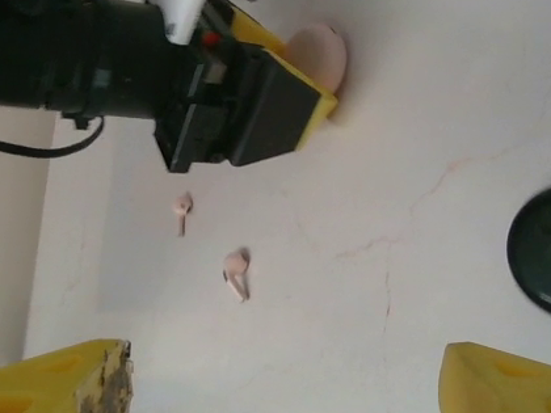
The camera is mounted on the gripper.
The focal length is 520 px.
What depth would a depth sensor at the camera report for the spot at pixel (133,405)? 462 millimetres
How far does the spot at pixel (154,194) lie from the point of view of this shot? 478 millimetres
Along the viewing direction, how far away is the spot at pixel (415,283)? 244 millimetres
What's the camera's distance to the spot at pixel (36,117)? 838 millimetres
